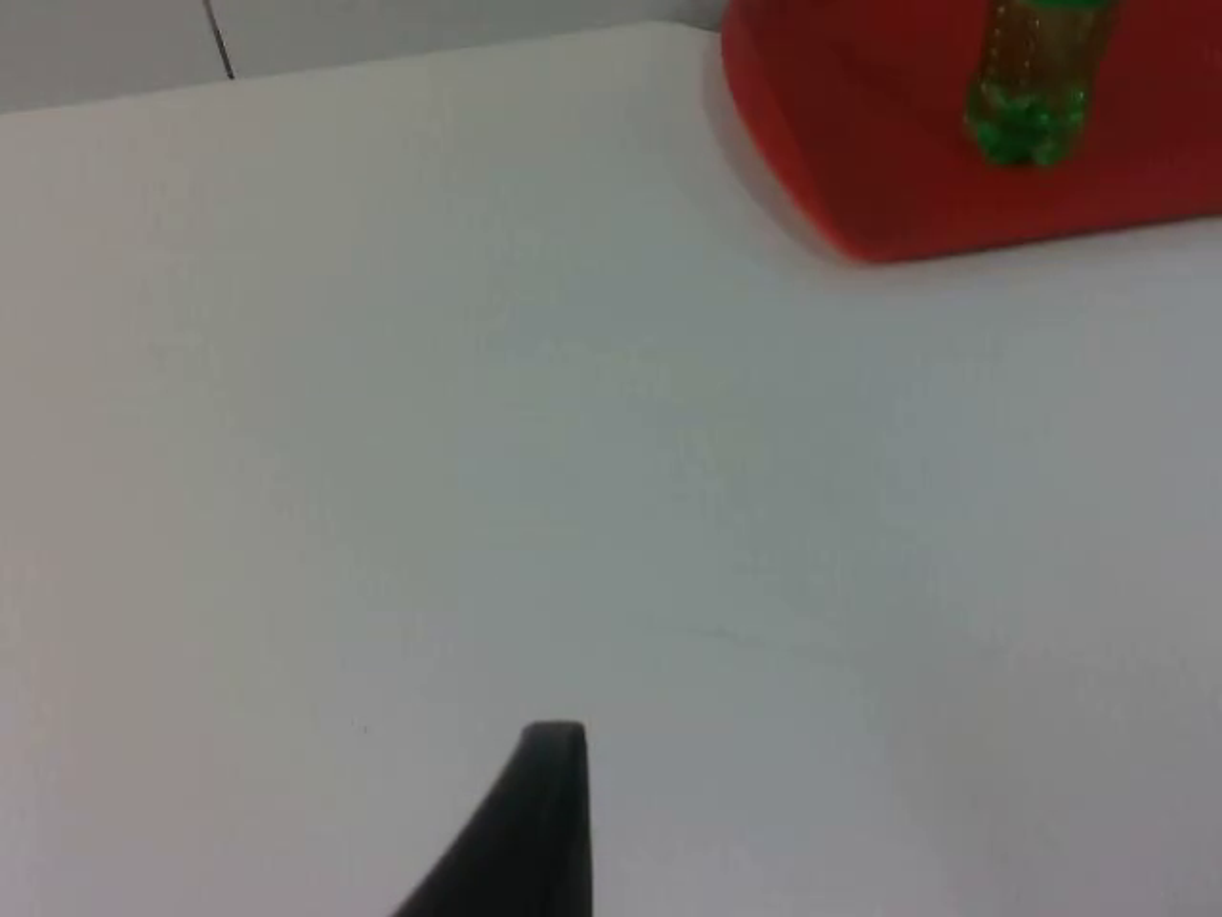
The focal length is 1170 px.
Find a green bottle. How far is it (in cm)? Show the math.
Position in the image: (1028, 96)
Edge pixels: (983, 65), (1091, 89)
Size in pixels = √((1091 − 983)² + (89 − 65)²) = 111 px
Physical size ≈ 5.7 cm
Distance from the camera = focal length × physical size ÷ size in pixels = 1170 × 5.7 ÷ 111 = 60.1 cm
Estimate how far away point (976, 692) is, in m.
0.446
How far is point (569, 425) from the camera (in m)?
0.535
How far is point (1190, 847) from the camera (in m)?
0.408
